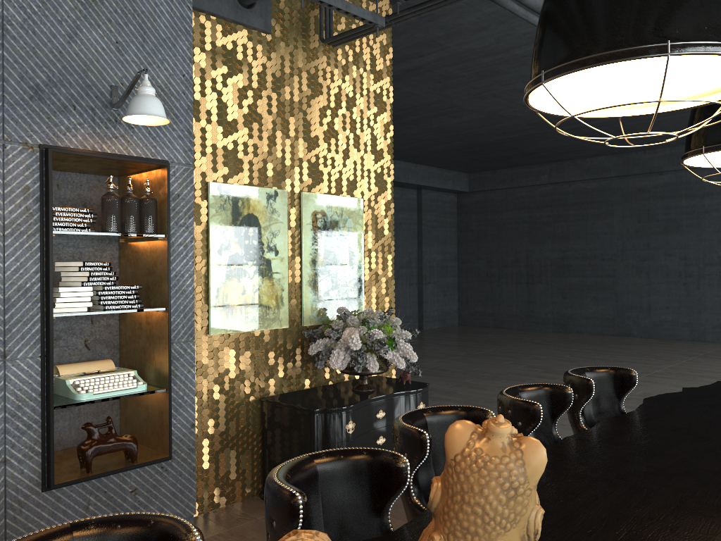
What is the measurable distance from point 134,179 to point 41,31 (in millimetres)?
1043

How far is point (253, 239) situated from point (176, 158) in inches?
36.7

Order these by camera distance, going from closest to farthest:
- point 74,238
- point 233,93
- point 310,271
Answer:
point 74,238
point 233,93
point 310,271

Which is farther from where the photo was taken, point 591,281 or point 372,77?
point 591,281

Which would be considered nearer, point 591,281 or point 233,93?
point 233,93

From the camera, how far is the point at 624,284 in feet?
48.7

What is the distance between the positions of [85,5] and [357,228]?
2709 mm

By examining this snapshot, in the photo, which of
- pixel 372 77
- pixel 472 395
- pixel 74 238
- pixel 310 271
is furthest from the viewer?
pixel 472 395

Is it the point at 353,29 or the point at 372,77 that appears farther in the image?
the point at 372,77

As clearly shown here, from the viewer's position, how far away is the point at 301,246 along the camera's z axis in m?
4.99

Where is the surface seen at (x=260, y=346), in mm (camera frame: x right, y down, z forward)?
(-750, 617, 4698)

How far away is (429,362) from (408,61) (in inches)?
212

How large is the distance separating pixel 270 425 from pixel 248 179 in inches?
71.6

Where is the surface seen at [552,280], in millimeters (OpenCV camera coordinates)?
(4946, 408, 16096)

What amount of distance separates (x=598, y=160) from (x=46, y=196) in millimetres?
14077

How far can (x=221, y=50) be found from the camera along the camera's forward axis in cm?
447

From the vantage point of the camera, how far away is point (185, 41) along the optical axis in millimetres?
3969

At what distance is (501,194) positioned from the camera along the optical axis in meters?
17.1

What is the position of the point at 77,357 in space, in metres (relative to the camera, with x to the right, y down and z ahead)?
(-1.83, 0.60, 4.04)

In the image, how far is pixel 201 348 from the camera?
433cm

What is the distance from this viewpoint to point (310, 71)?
5.10m

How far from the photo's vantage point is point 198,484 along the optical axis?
430cm

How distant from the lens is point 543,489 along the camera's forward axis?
7.06ft
